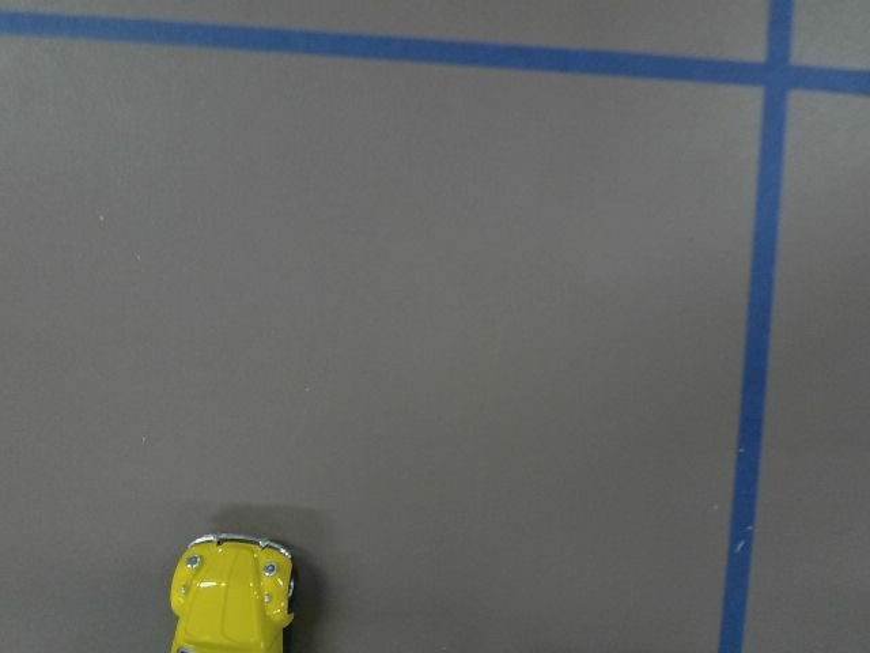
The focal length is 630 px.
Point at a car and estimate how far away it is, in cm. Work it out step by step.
Pixel: (231, 595)
Endpoints: (170, 593), (292, 593)
Span in the image = 292 − 170 = 122 px
True span ≈ 4.9 cm
Depth = focal length × true span / span in the image = 630 × 4.9 / 122 = 25.3 cm
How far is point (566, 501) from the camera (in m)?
0.27
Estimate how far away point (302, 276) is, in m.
0.27
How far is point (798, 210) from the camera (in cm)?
26.3
